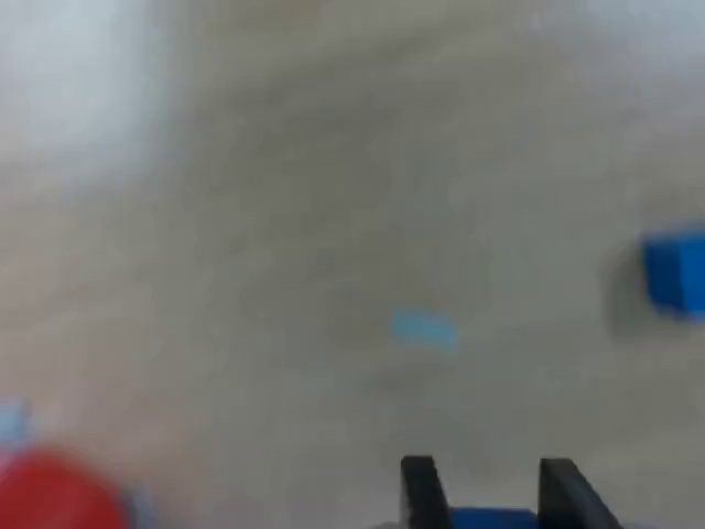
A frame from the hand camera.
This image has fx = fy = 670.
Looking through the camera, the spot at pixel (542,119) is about 22.7 centimetres away.
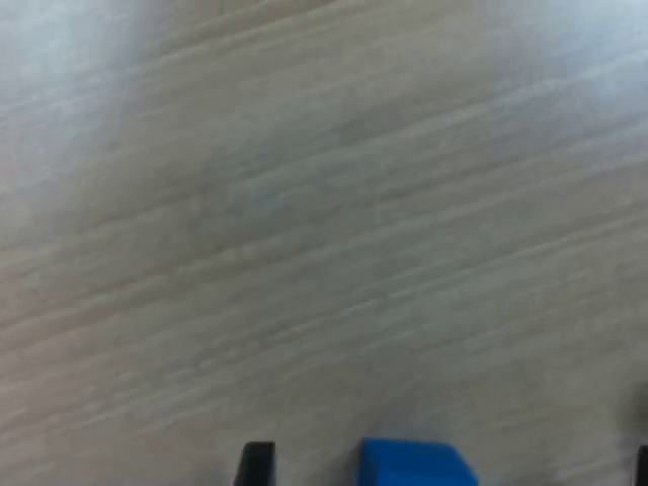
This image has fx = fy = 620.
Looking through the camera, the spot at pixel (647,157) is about 17.2 centimetres away.
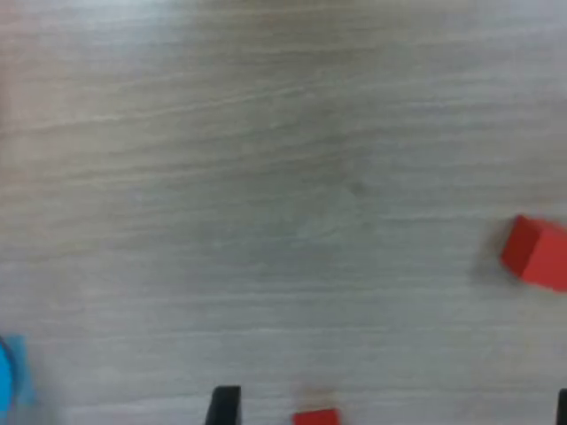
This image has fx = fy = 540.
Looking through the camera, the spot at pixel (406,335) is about 28.9 centimetres away.
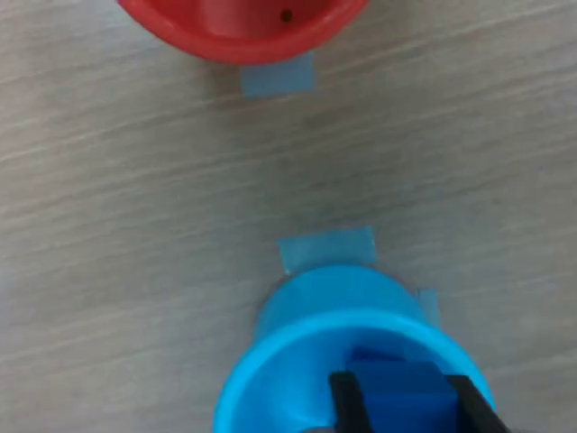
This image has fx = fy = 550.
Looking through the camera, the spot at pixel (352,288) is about 21.8 centimetres away.
